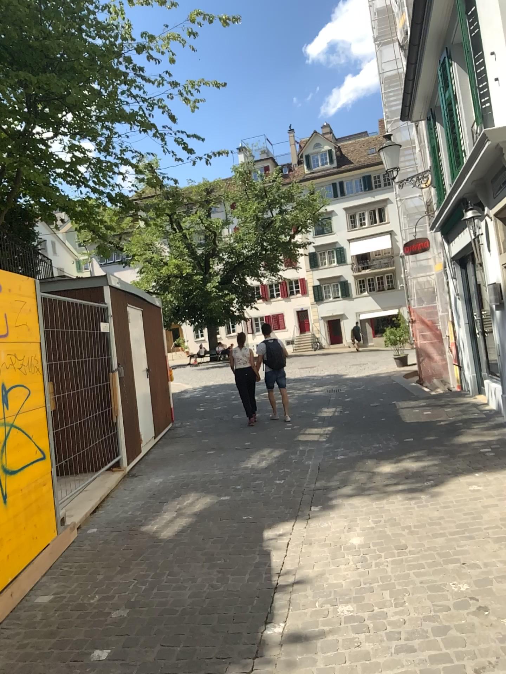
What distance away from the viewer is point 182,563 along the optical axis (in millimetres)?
3879

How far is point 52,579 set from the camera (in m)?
3.86

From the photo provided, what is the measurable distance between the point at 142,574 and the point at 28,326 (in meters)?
1.89

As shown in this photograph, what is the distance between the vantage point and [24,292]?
4.05 meters

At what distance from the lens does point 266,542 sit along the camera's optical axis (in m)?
4.05

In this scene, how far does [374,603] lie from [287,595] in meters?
0.52

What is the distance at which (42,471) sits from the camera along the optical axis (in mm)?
4117

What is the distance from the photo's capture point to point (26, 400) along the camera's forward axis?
154 inches

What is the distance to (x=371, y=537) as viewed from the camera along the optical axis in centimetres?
380

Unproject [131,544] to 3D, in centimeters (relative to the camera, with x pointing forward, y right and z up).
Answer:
(434, -94, -161)

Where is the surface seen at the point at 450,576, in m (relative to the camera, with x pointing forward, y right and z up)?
(3.06, 1.06, -1.31)

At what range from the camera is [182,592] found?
3436 mm

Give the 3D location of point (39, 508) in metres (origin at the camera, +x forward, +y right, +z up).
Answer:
(4.04, -1.53, -1.24)

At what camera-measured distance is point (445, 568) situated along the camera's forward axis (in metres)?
3.17
